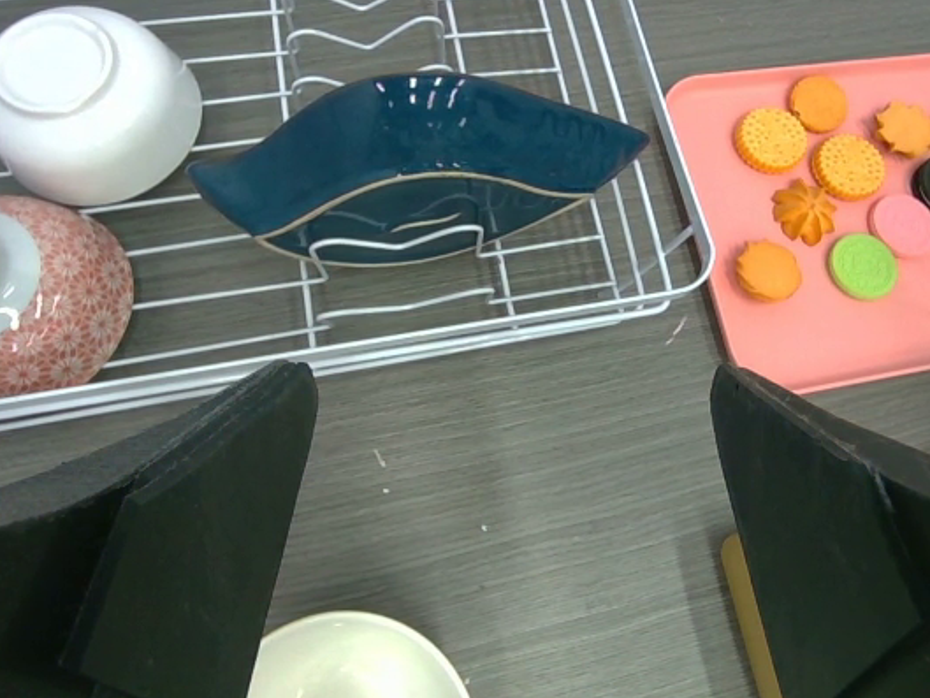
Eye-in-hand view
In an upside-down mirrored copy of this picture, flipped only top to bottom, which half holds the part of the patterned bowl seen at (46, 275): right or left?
Left

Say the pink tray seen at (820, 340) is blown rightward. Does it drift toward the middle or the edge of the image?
The edge

